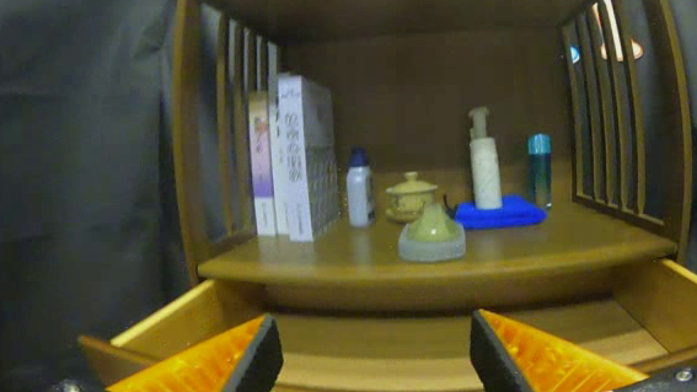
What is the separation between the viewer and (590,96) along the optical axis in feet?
1.70

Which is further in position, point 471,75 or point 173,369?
point 471,75

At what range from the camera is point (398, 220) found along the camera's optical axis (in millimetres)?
612

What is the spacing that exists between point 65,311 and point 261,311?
24.32 inches

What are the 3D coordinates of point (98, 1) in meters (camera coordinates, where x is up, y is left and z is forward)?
(0.591, 0.716, 0.840)

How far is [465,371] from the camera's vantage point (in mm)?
364

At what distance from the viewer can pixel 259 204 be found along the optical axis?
58.7 centimetres

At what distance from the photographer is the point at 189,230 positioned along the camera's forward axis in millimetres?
418

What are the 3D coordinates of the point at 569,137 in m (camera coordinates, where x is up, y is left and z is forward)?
(0.111, -0.395, 0.635)

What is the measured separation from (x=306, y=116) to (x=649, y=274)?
1.596 ft

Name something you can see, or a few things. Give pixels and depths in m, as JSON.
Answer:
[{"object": "cabinet", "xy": [430, 97], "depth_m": 0.677}, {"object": "blue cloth", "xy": [500, 214], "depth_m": 0.528}]

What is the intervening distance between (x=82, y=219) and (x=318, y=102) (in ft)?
2.26

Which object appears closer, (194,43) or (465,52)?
(194,43)

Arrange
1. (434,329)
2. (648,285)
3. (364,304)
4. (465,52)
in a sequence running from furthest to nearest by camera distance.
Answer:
1. (465,52)
2. (364,304)
3. (434,329)
4. (648,285)

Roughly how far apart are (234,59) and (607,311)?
2.129 feet

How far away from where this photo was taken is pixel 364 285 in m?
0.39

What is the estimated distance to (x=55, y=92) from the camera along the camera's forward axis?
29.93 inches

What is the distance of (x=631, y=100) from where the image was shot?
39.1 centimetres
